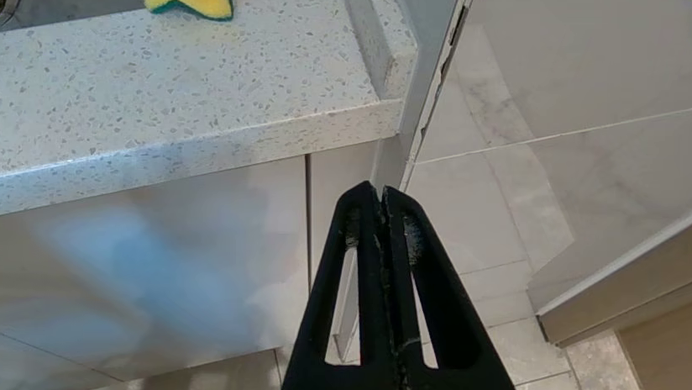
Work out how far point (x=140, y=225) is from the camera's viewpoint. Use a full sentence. The camera sees point (x=140, y=225) at a depth of 42.0 centimetres.
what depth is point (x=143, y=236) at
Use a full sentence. The distance between the lens and point (x=143, y=236) is 43.7 centimetres.
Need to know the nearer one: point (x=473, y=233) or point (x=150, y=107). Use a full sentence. Weighing point (x=473, y=233) against point (x=150, y=107) for camera distance, the nearer is point (x=150, y=107).
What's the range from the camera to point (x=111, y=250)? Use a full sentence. The picture puts point (x=111, y=250) at a depth of 44.6 centimetres.
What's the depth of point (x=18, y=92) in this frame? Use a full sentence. The estimated depth of point (x=18, y=92) from the camera is 31.1 centimetres.
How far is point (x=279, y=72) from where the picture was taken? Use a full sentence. In camera coordinates, point (x=279, y=72) has a depth of 32.8 centimetres.
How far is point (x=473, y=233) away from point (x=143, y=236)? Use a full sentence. In the real scene, point (x=473, y=233) and point (x=143, y=236) are separated by 29.9 centimetres, point to point.
